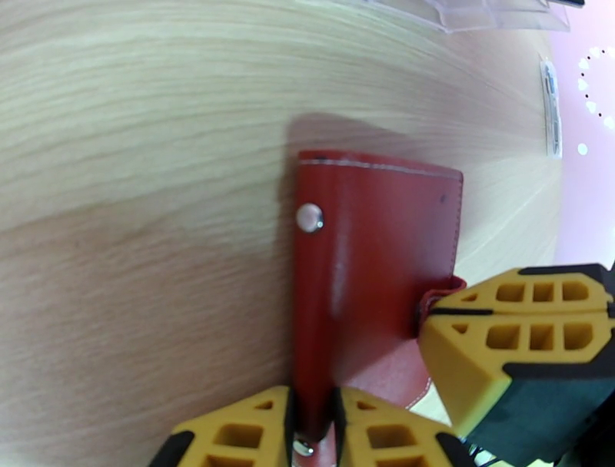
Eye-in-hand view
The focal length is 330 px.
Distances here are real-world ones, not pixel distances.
Euclidean distance the spot at [314, 415] to the spot at [383, 308]: 3.8 centimeters
camera-to-spot at [320, 130] distance: 8.5 centimeters
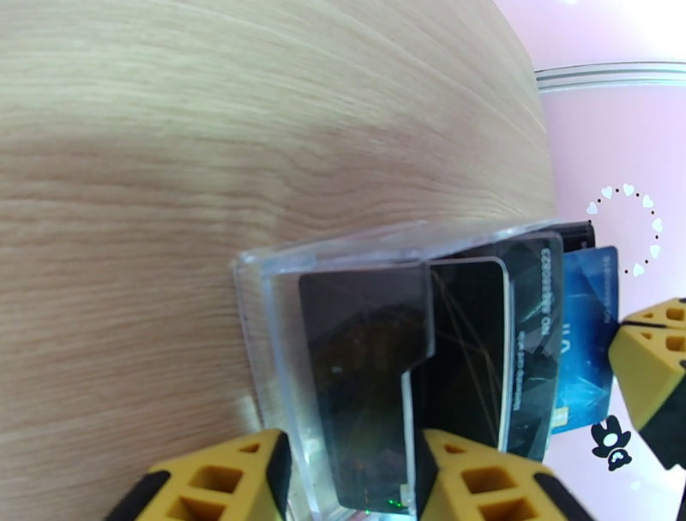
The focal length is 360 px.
Euclidean distance the spot at [362, 495] to the spot at [401, 322]: 6.7 centimeters
camera-to-spot at [401, 322] distance: 7.8 centimeters
